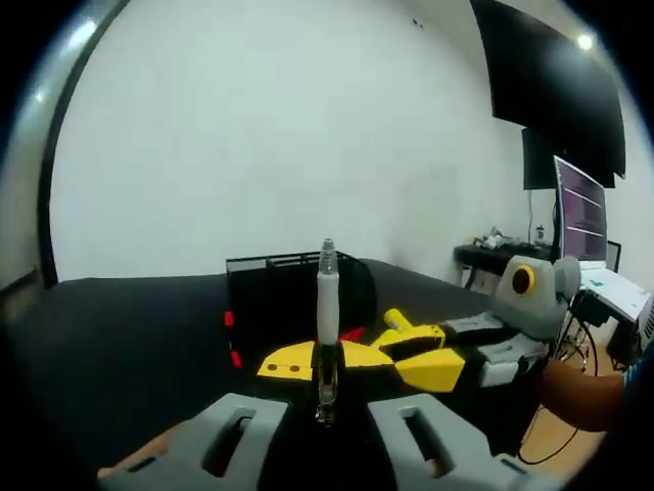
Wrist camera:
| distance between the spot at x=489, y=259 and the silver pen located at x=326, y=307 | 1231 millimeters |
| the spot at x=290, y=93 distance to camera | 574 millimeters |
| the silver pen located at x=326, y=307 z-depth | 106 millimeters |
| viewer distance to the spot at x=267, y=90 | 536 millimeters |
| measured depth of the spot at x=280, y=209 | 641 millimeters |
